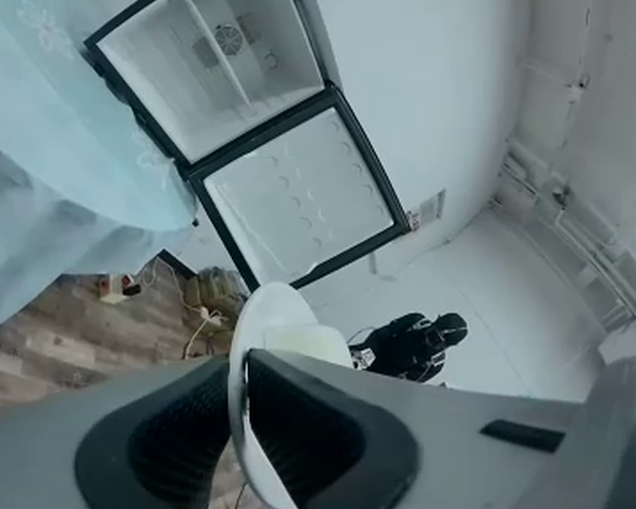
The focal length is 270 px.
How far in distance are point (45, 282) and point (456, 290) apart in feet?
10.548

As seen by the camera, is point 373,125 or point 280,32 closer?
point 280,32

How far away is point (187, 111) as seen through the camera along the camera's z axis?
2.221 feet

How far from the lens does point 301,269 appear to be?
2.269 ft

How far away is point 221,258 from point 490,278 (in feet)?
8.967

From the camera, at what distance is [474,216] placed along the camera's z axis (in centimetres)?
315.4

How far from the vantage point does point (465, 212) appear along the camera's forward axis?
2938 millimetres

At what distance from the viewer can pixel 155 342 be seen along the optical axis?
1.253m

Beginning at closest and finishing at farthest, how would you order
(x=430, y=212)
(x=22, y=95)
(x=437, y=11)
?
(x=22, y=95), (x=437, y=11), (x=430, y=212)

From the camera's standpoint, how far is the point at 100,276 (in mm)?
971

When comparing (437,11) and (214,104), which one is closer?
(214,104)

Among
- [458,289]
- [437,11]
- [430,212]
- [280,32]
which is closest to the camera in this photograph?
[280,32]

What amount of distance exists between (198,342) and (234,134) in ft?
4.901

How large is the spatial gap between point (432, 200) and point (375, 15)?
1.695 m

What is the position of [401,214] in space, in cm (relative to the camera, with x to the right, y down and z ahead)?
(21.7, -9.9, 70.0)

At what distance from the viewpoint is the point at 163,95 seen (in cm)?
58.7

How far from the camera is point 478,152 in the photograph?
2.164 metres

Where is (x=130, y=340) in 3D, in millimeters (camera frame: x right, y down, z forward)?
(-859, 448, 1071)

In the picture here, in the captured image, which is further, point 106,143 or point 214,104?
point 214,104

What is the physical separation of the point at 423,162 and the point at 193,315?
6.415 ft

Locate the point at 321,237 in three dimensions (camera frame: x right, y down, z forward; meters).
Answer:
(0.010, -0.042, 0.687)

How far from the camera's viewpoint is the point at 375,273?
293.3cm

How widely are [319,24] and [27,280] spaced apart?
1187 mm
